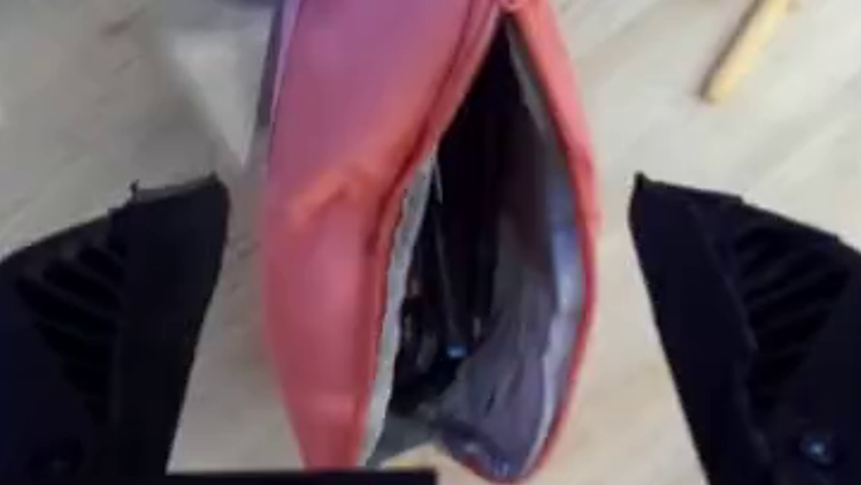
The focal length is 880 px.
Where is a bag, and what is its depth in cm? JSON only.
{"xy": [469, 364], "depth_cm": 34.9}
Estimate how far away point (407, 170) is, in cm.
26.8
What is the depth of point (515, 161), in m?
0.289
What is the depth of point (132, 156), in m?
0.323
